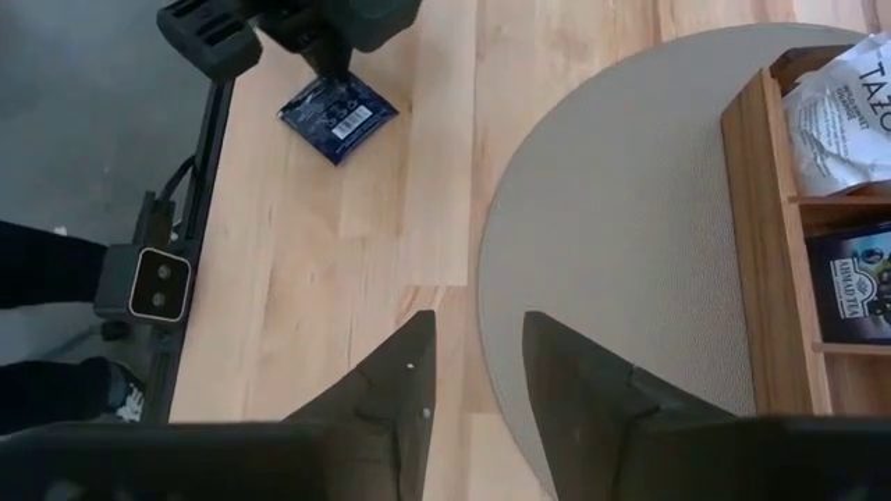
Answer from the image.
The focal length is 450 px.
From the camera's view, to reach the dark blue packet seen at (336, 113), which way must the white packet seen at (840, 102) travel horizontally? Answer in JSON. Answer: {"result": "left"}
If the gripper moves 80 mm straight forward, do its fingertips overshoot the position level with the white packet seen at (840, 102)? Answer in JSON. Answer: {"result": false}
The gripper should steer clear of the dark blue packet seen at (336, 113). Does that mean moving down or up in the image? Answer in JSON. Answer: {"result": "down"}
